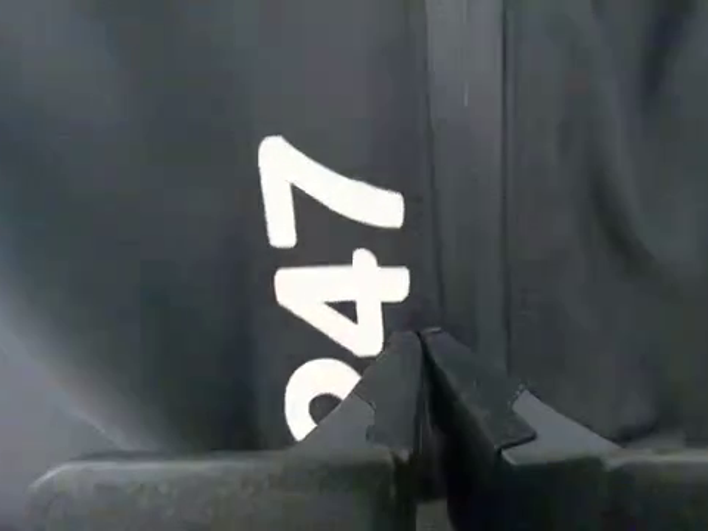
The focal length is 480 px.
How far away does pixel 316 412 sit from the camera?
0.419 feet

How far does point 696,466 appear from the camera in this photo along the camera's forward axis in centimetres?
3.3

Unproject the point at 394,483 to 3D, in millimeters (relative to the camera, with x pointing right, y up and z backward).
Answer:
(3, -16, -36)

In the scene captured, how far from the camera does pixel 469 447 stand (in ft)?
0.226

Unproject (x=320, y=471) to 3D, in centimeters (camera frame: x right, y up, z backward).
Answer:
(-0.2, -1.5, -3.5)

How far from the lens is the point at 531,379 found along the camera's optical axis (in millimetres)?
124

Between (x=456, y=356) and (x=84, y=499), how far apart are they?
0.212 feet

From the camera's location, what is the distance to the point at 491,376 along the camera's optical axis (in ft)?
0.256

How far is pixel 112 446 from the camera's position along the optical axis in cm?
13.8

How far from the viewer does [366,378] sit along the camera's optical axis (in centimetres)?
7.9

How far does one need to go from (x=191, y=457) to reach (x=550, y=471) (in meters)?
0.033

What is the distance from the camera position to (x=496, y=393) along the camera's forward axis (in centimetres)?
7.2

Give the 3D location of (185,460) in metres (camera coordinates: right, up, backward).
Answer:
(-0.012, -0.014, -0.035)

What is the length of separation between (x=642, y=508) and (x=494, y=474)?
2.6 centimetres

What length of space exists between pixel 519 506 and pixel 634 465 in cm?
2.2

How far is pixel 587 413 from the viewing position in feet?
0.418
